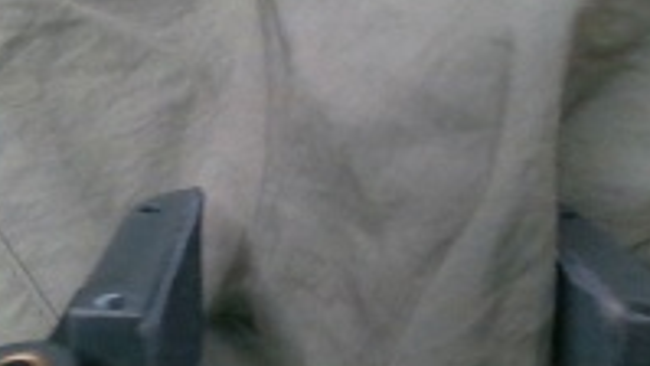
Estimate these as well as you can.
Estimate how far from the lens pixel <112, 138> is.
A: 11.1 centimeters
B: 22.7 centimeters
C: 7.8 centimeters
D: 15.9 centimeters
A

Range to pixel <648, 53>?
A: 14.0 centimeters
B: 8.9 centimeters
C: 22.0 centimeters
B

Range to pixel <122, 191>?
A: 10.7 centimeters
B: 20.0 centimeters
A

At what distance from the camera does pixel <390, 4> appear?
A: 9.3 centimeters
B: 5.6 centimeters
A

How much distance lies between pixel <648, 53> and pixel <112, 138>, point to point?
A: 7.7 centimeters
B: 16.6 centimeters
A

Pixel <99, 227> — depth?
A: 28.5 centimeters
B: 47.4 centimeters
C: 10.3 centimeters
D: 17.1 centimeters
C

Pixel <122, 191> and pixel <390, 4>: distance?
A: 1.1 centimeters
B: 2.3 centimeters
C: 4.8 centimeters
C

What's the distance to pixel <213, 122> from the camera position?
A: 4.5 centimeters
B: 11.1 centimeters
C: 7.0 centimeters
B

